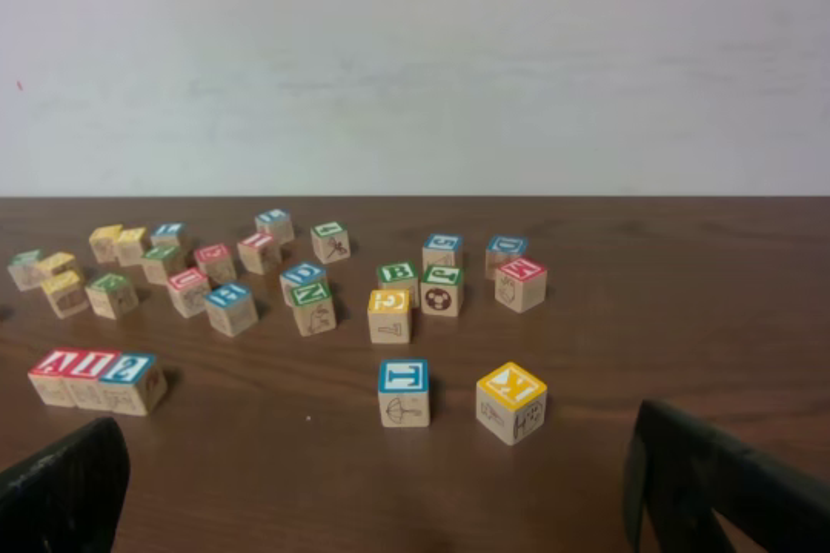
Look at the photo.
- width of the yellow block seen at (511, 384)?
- 0.026 m
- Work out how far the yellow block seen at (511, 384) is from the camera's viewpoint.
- 0.296 m
